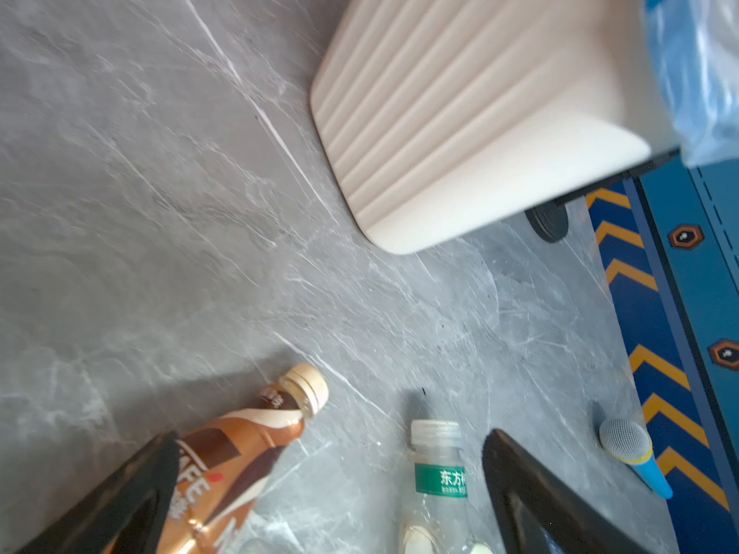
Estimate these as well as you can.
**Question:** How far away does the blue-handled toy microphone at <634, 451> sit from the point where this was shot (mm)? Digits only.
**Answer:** 443

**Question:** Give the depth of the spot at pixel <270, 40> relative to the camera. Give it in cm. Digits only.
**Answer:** 29.8

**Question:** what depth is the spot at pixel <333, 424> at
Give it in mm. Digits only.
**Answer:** 242

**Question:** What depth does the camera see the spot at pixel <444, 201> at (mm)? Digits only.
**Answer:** 229

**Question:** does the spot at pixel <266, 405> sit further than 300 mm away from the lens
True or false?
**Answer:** false

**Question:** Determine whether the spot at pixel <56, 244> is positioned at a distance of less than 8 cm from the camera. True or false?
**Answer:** false

